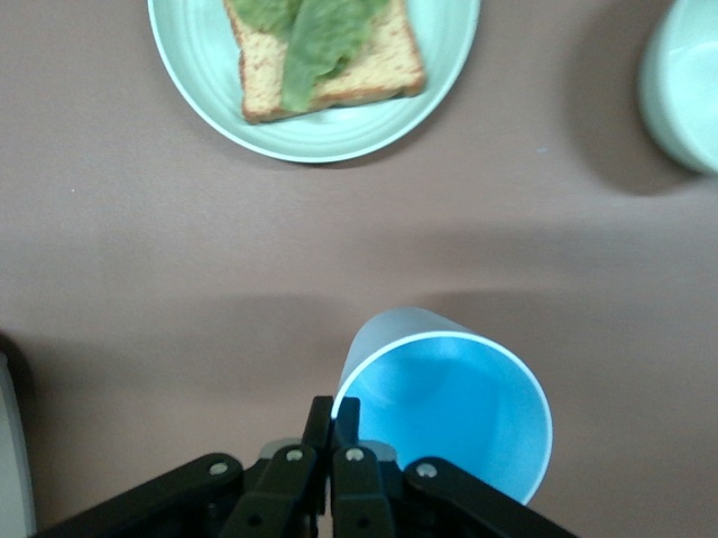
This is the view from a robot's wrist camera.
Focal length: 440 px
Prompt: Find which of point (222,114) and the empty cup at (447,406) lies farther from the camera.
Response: point (222,114)

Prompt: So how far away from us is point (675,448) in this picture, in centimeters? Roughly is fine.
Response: approximately 32cm

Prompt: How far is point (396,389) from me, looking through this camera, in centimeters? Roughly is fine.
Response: approximately 23cm

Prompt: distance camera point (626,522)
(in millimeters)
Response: approximately 329mm

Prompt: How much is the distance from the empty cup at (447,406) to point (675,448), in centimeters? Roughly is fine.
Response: approximately 23cm

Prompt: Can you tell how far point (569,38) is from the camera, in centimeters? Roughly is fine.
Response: approximately 28cm

